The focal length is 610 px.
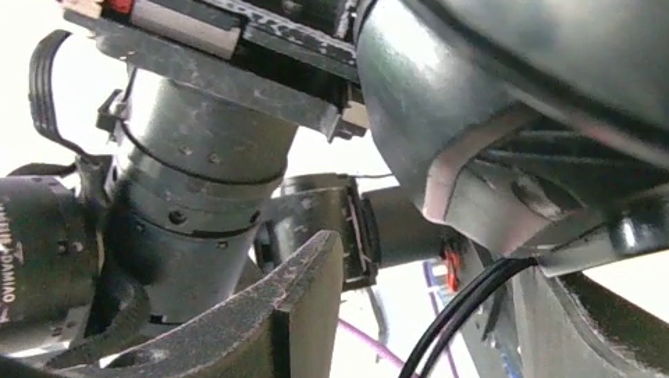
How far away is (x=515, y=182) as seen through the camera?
9.3 cm

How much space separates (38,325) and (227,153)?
3.01 inches

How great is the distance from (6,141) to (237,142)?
567 mm

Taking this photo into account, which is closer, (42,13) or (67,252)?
(67,252)

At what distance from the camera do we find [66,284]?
0.199 meters

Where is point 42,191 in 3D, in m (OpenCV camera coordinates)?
(-0.090, 0.001, 0.205)

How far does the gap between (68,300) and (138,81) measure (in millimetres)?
71

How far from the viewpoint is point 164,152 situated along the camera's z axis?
203 millimetres

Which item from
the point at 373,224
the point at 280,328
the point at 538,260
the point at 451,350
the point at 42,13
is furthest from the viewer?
the point at 42,13

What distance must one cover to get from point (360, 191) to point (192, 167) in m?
0.304

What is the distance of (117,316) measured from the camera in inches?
8.69

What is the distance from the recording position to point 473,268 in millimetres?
425

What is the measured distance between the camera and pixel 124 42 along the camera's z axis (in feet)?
0.575

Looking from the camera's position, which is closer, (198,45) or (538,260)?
(538,260)

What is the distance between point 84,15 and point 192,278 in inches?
3.83

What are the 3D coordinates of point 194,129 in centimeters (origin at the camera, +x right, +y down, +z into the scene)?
(-4.3, -1.8, 19.7)

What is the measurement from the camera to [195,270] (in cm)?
22.6

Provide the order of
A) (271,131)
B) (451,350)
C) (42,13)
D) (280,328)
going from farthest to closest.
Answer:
(42,13) > (451,350) > (271,131) > (280,328)

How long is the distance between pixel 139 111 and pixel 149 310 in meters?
0.072

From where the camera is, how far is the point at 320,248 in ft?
0.421

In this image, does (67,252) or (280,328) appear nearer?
(280,328)

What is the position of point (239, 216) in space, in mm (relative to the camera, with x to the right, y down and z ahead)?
(-32, 10, 222)

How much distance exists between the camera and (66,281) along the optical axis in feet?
0.654
